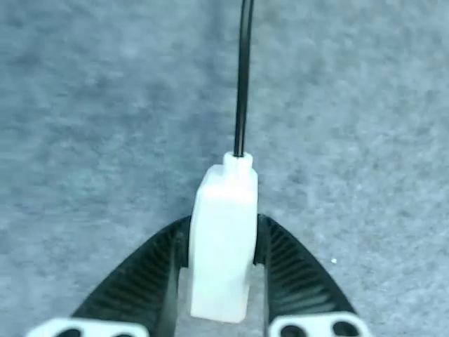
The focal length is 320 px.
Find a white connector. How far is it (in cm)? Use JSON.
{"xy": [223, 224], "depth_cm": 10.6}
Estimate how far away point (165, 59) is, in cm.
11.1
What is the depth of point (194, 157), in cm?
12.3
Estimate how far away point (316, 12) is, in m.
0.11
